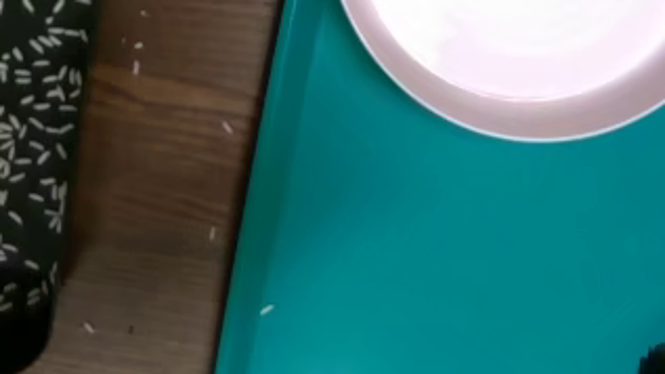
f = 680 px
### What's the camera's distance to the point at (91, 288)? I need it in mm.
306 millimetres from the camera.

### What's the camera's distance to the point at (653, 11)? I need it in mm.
298 millimetres from the camera.

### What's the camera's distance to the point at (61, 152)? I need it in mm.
287 millimetres from the camera.

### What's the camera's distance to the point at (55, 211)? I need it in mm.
292 millimetres from the camera.

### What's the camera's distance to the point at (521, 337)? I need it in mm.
332 millimetres from the camera.

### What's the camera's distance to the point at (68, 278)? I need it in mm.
304 millimetres from the camera.

